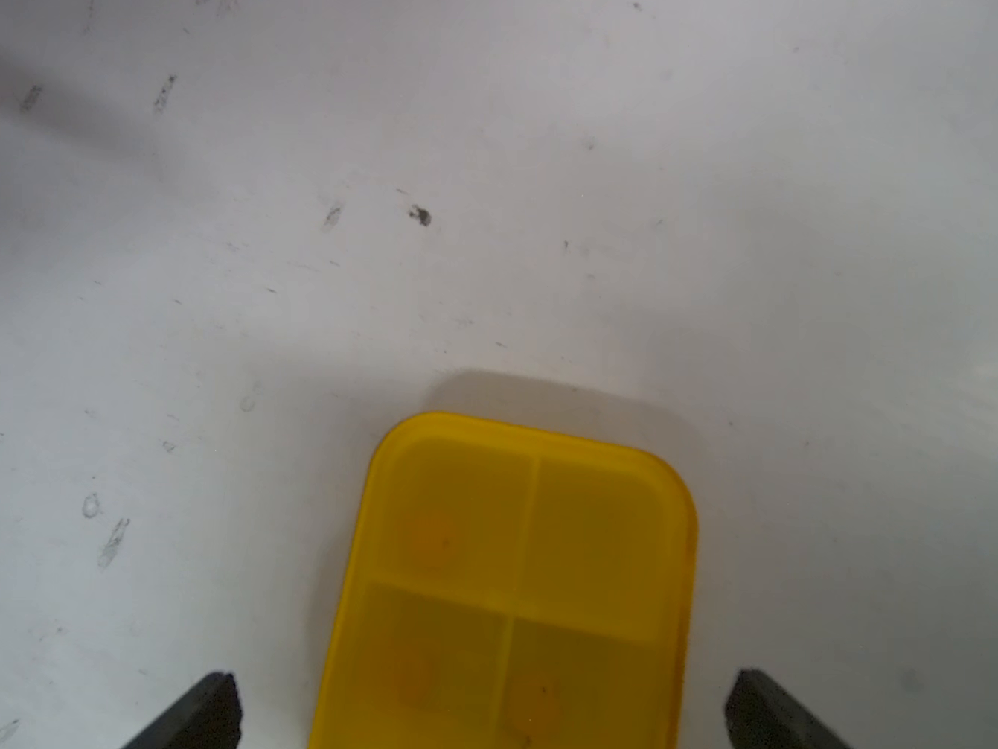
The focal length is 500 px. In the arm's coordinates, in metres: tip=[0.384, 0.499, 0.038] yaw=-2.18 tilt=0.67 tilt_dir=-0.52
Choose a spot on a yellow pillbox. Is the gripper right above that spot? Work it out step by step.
Yellow pillbox: pixel (525, 561)
Spot straight below the gripper: (489, 690)
Gap right in the picture ≈ 0.008 m
Gap up in the picture ≈ 0.024 m
Picture right, in the arm's axes = (cos(yaw), sin(yaw)) = (cos(-2.18), sin(-2.18)) = (-0.572, -0.820)
Picture up, in the arm's axes = (-sin(yaw), cos(yaw)) = (0.820, -0.572)
Move = gap right · picture right + gap up · picture up = 0.008 · (-0.572, -0.820) + 0.024 · (0.820, -0.572) = (0.015, -0.020) m
New position = tip + move = (0.384, 0.499) + (0.015, -0.020) = (0.399, 0.479) m
Length of the move = √(0.015² + (-0.020)²) = 0.025 m
Lined up (within 0.02 m)? 0.025 ≥ 0.02, so no
